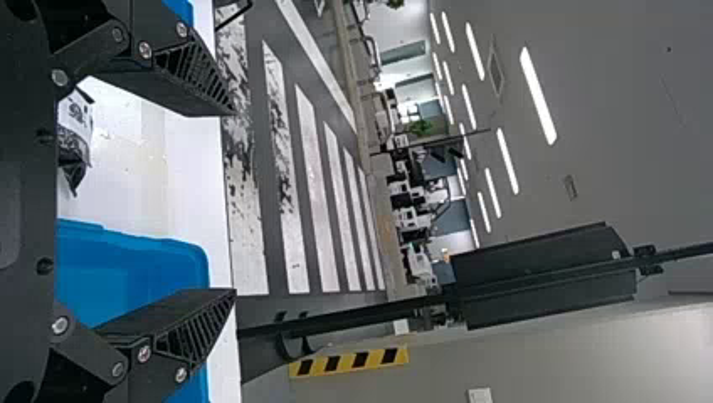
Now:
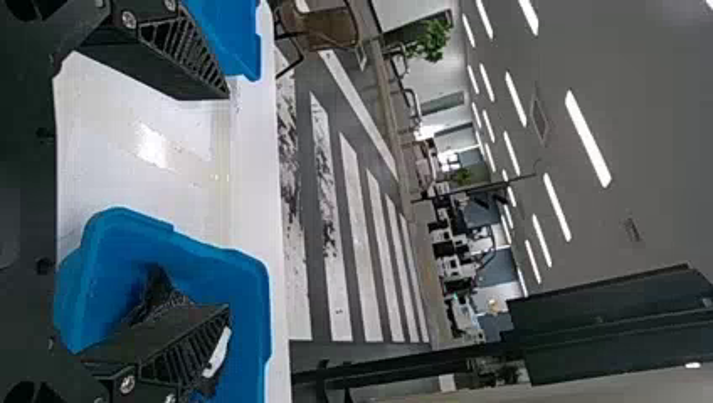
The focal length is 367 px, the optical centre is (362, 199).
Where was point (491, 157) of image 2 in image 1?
[450, 109]
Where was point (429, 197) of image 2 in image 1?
[388, 150]
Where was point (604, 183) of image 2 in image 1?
[550, 141]
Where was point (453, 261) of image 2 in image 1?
[409, 212]
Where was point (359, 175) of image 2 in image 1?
[316, 129]
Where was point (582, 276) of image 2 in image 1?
[526, 226]
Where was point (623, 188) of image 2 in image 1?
[567, 147]
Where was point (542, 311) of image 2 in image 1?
[479, 265]
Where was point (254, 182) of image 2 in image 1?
[193, 159]
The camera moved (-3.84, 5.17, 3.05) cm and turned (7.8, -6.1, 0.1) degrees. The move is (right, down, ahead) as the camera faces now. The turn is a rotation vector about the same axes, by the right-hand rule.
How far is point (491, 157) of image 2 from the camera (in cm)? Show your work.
Match in image 1: (450, 109)
Lens distortion: small
With the camera's turn undone = (450, 109) rotated by (-7.8, 6.1, -0.1) degrees = (490, 158)
Shift in x = 490 − 491 = -1 px, too small to triangulate
Depth by eye ≈ 779.2 cm
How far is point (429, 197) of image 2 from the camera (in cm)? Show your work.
Match in image 1: (388, 150)
Lens distortion: small
With the camera's turn undone = (388, 150) rotated by (-7.8, 6.1, -0.1) degrees = (427, 200)
Shift in y = 200 − 197 = 3 px, too small to triangulate
Depth by eye ≈ 757.8 cm
